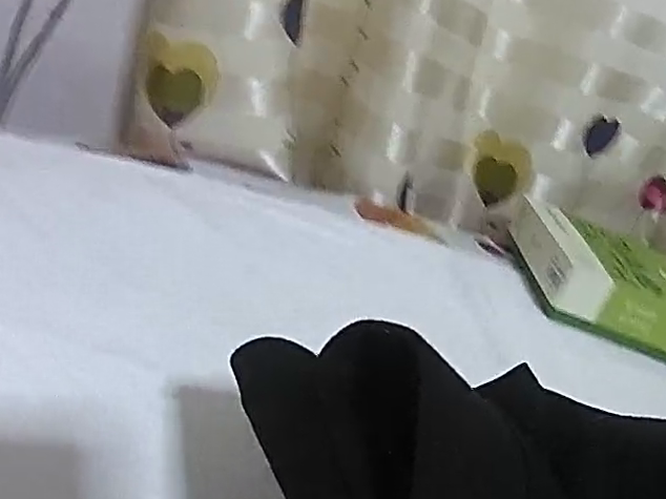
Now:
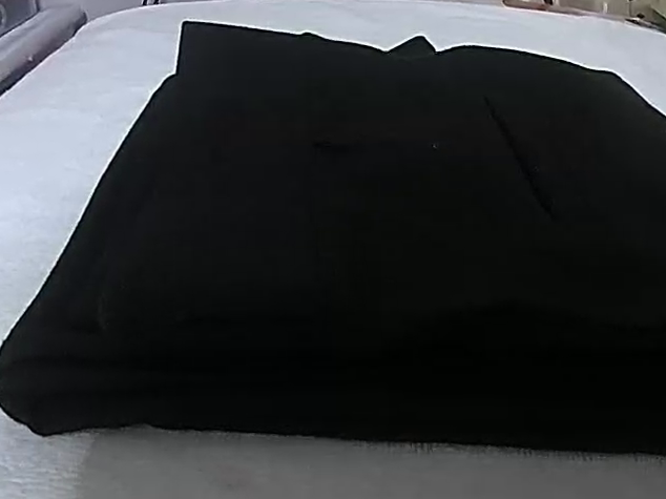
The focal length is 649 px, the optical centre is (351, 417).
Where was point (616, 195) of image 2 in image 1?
out of view
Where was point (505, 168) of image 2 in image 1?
out of view
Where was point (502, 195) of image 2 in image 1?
out of view
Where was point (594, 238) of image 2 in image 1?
out of view
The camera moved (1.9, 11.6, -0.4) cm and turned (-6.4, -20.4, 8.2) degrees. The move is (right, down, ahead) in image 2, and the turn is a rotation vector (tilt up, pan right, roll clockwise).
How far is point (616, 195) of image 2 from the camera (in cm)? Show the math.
Match in image 1: out of view, so can't triangulate
Depth ≈ 17.3 cm
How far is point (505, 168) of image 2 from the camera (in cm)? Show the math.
Match in image 1: out of view, so can't triangulate
Depth ≈ 18.1 cm
